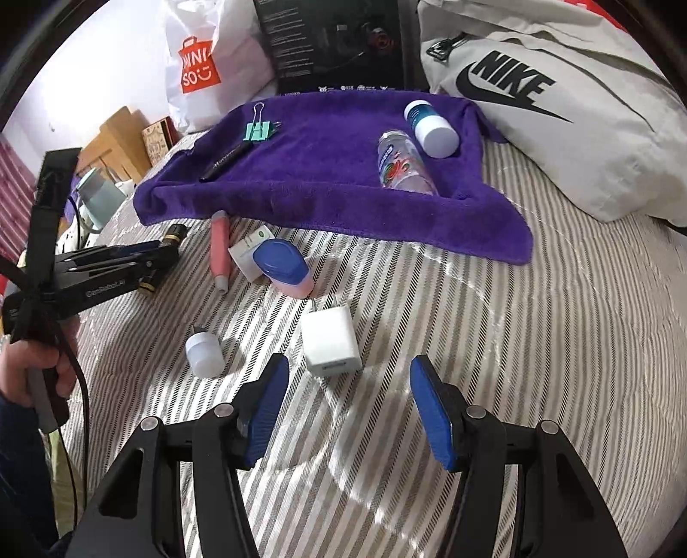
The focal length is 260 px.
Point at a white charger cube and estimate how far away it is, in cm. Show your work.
Pixel: (330, 345)
Endpoints: (303, 347), (355, 337)
Size in the image = sqrt((355 - 303)**2 + (347 - 337)**2) = 53 px
Actual size ~ 2.6 cm
Distance from the camera = focal length * actual size / size in the image = 260 * 2.6 / 53 = 12.8 cm
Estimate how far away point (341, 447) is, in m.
0.120
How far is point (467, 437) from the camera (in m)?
0.065
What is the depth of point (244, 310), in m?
0.170
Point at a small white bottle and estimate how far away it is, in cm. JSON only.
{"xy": [433, 130], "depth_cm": 19.0}
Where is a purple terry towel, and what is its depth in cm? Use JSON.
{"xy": [316, 132], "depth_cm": 27.0}
